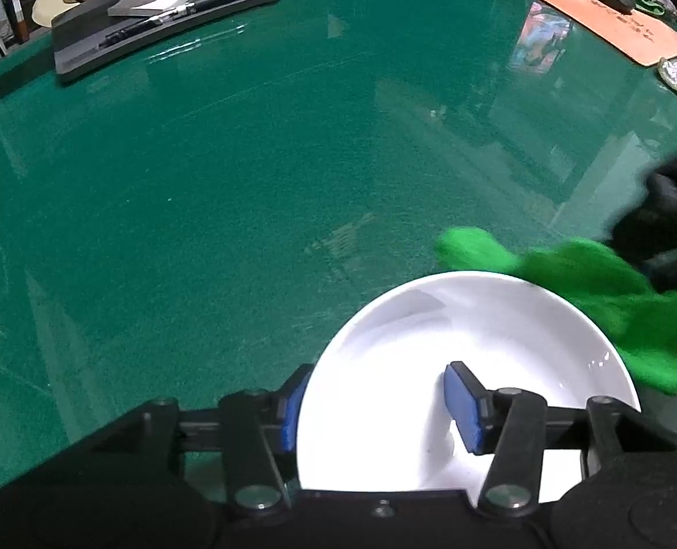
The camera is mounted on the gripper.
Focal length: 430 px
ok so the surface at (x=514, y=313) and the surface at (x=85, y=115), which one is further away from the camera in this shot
the surface at (x=85, y=115)

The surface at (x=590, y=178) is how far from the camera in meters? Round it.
approx. 0.24 m

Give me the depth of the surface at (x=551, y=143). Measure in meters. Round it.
approx. 0.25 m

